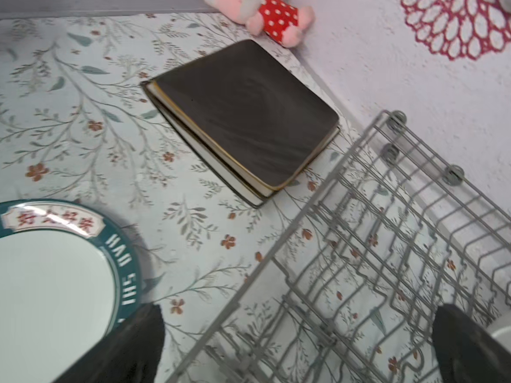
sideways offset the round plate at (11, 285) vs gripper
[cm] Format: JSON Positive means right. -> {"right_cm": -23.5}
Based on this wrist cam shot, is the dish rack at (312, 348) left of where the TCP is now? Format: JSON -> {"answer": false}
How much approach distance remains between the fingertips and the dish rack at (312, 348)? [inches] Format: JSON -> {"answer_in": 5.1}
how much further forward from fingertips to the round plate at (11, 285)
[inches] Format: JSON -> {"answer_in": 4.3}
